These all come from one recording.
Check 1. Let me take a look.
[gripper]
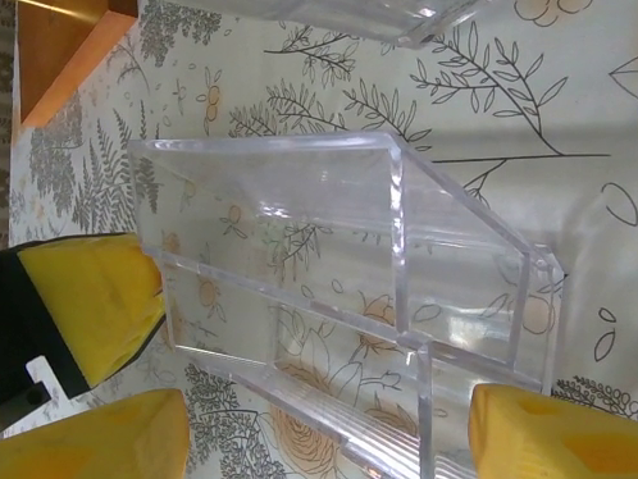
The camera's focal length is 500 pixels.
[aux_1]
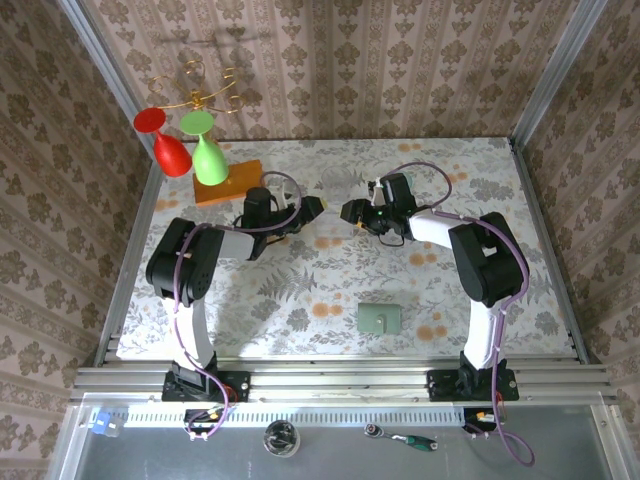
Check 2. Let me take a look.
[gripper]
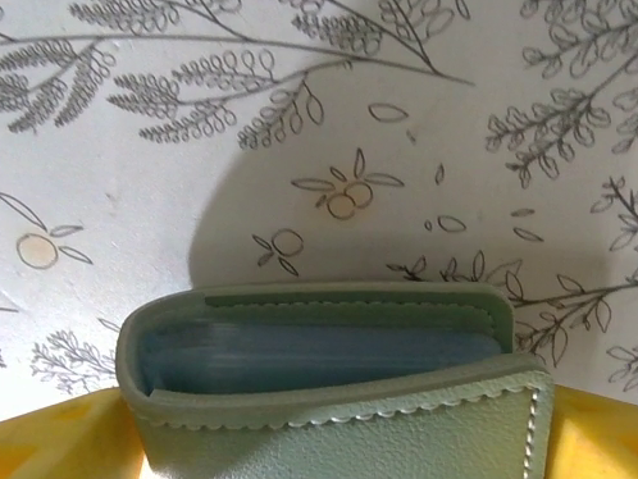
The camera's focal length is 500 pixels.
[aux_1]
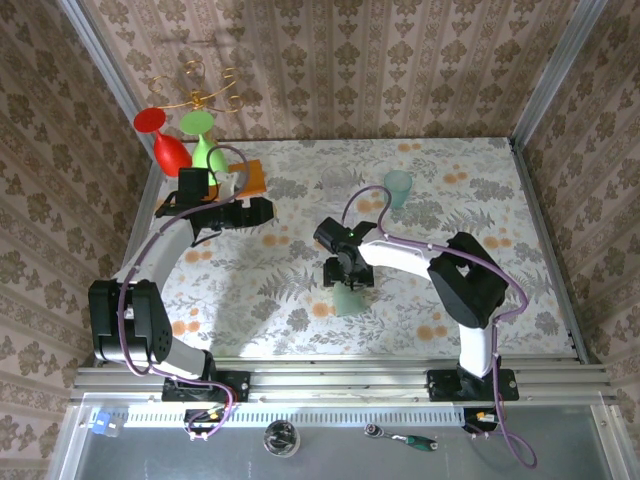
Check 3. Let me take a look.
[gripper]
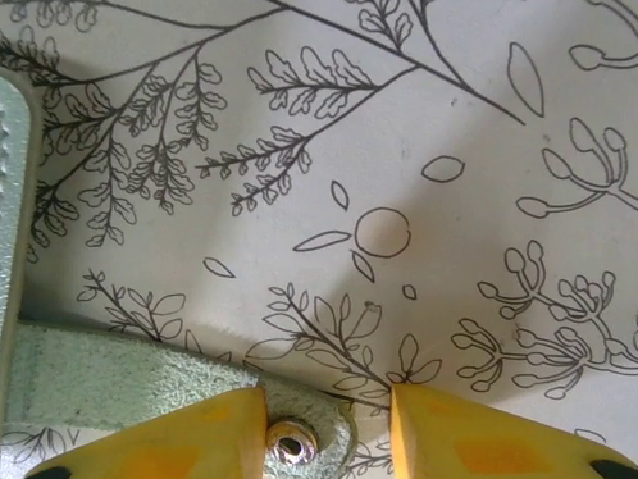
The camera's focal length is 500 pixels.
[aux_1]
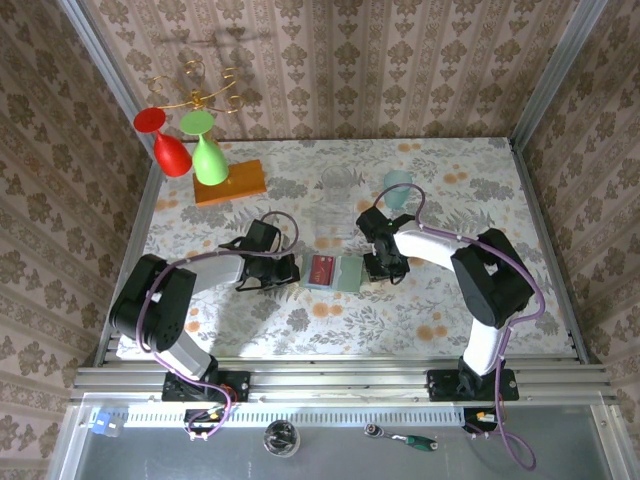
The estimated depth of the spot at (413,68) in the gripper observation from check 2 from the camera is 3 inches.
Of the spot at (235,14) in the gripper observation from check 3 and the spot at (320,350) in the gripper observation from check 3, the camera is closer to the spot at (235,14) in the gripper observation from check 3.
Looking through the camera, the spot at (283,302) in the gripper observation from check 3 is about 3 inches away.
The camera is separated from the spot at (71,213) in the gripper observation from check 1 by 15 inches.
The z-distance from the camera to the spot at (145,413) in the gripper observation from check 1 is 3 inches.
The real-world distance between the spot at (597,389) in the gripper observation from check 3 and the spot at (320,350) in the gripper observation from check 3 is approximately 2 inches.
